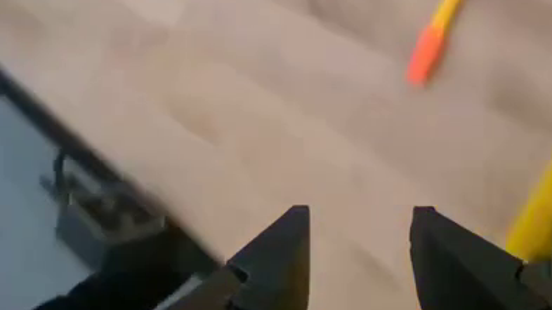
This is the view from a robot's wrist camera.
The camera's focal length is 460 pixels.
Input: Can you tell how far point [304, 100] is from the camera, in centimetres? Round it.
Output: Maybe 24 cm.
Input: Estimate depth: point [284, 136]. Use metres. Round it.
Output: Around 0.25 m.
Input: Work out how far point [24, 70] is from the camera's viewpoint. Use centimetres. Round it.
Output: Roughly 38 cm.
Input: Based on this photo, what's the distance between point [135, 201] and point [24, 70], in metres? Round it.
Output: Looks like 0.18 m.
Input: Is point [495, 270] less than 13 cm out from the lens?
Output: yes
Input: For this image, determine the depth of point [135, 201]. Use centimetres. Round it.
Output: Its depth is about 29 cm.
